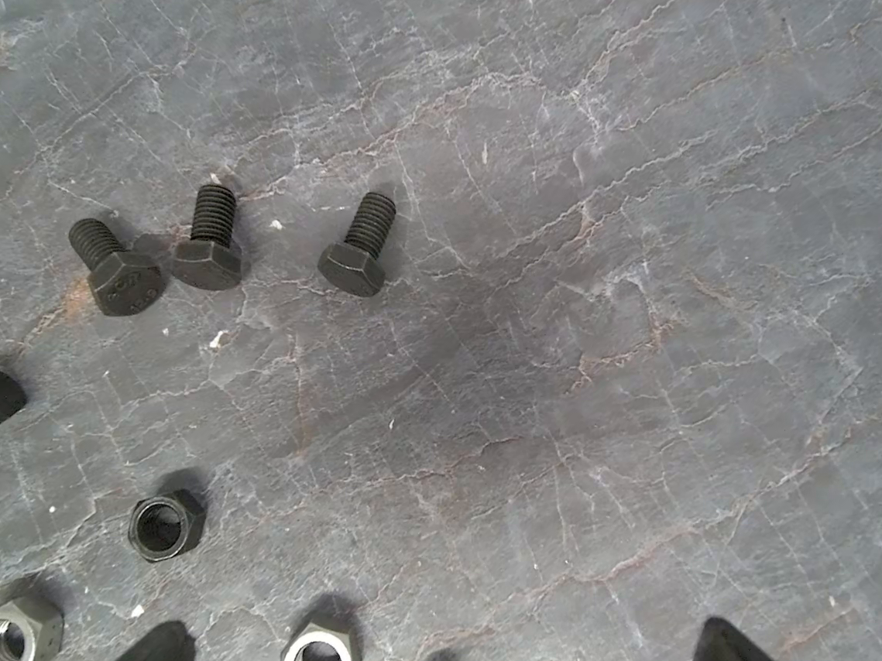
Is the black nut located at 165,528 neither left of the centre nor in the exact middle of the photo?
No.
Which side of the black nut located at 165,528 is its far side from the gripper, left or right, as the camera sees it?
Left.
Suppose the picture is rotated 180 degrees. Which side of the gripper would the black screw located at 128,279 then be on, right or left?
Right.
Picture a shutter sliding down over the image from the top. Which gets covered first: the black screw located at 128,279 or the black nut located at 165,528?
The black screw.
